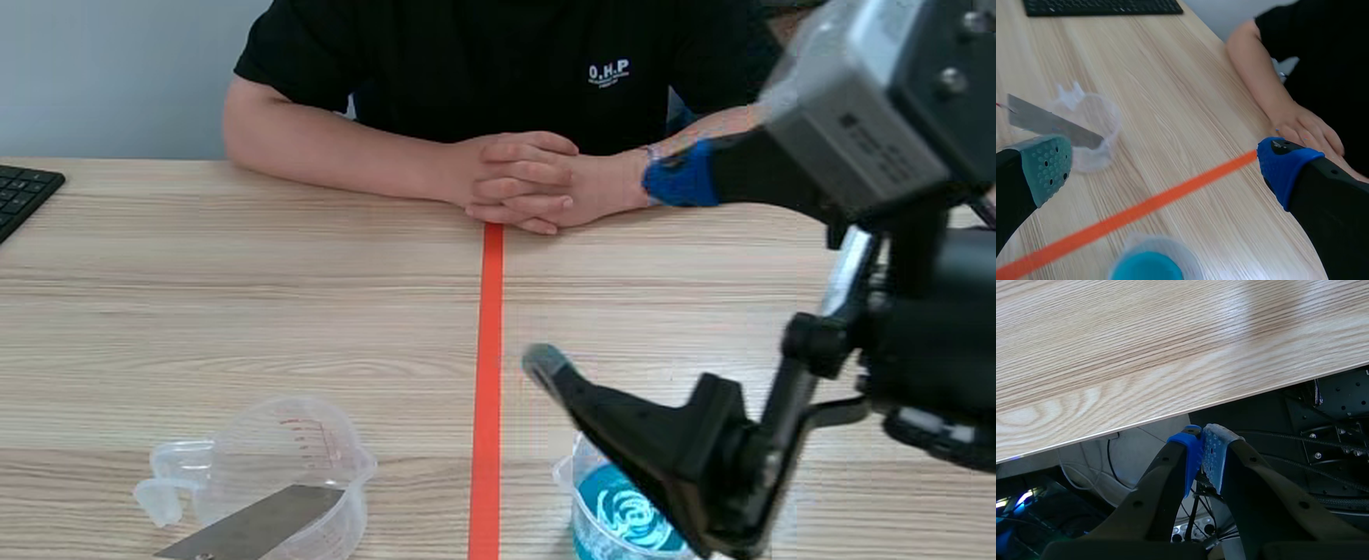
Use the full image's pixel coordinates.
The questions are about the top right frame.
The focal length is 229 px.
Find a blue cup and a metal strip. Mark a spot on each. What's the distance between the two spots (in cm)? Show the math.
Blue cup: at (1149, 264), depth ≈ 26.3 cm
Metal strip: at (1051, 123), depth ≈ 27.4 cm
Gap in the image plane ≈ 20.3 cm
Depth gap = 27.4 - 26.3 = 1.1 cm
Distance = sqrt(gap in the image plane^2 + depth gap^2) = sqrt(20.3^2 + 1.1^2) = 20.3 cm
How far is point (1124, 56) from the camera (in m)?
0.512
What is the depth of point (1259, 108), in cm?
52.0
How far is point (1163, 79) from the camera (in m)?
0.500
